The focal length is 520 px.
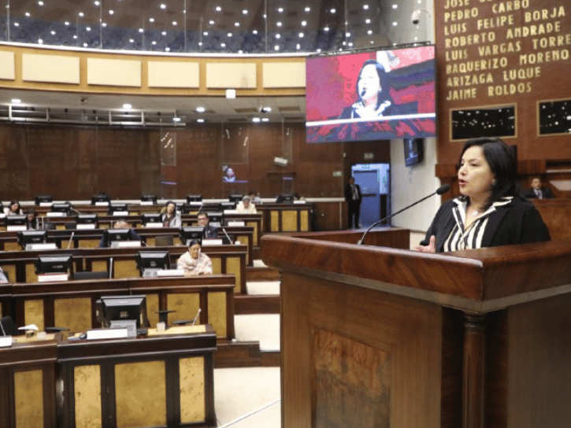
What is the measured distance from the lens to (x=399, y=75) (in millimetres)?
7541

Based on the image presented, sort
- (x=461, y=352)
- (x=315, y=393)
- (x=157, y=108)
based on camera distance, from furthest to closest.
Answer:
(x=157, y=108), (x=315, y=393), (x=461, y=352)

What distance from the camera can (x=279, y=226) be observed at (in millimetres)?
9880

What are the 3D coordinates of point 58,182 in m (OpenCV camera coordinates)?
(-5.37, -0.76, 12.15)

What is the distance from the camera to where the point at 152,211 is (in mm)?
10839

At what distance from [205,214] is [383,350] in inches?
277

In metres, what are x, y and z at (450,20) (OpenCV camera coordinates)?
(2.24, -2.63, 7.02)

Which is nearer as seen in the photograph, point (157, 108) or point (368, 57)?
point (368, 57)

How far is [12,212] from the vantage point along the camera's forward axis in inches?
357

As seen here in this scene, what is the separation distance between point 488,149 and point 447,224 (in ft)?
0.73

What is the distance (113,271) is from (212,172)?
6.81 m

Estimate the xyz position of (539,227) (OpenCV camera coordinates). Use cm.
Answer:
(59, 3, 121)

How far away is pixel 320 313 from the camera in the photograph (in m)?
0.98

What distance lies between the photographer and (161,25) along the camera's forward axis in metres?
9.81

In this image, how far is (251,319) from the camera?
18.9ft

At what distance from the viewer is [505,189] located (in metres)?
1.33

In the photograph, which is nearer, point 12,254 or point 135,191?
point 12,254

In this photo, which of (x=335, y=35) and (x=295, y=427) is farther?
(x=335, y=35)

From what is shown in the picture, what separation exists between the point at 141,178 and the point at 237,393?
9.24 metres

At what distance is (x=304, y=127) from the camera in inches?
501

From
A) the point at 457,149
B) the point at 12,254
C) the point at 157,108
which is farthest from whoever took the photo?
the point at 157,108

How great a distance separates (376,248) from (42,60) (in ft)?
31.8

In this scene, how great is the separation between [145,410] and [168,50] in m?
7.61
